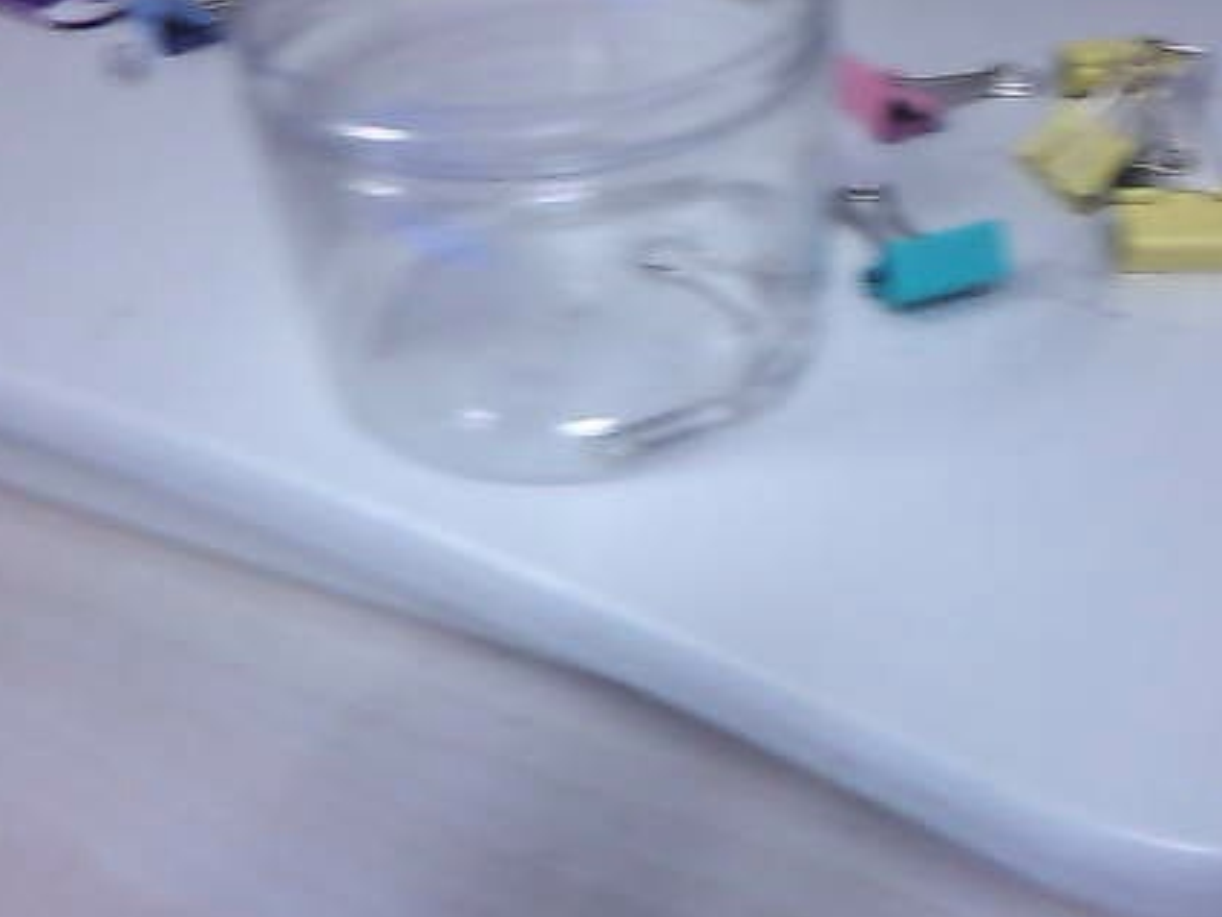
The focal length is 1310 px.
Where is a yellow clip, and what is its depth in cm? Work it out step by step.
Position in the image: (1168, 229)
Edges: (1188, 191), (1188, 269)
Span in pixels = 269 - 191 = 78 px
Physical span ≈ 1.6 cm
Distance = focal length * physical span / span in pixels = 1310 * 1.6 / 78 = 26.9 cm
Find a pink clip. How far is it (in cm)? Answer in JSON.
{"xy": [894, 111], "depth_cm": 31.1}
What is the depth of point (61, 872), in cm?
23.7
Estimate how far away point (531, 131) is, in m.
0.189
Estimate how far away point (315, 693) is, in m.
0.266
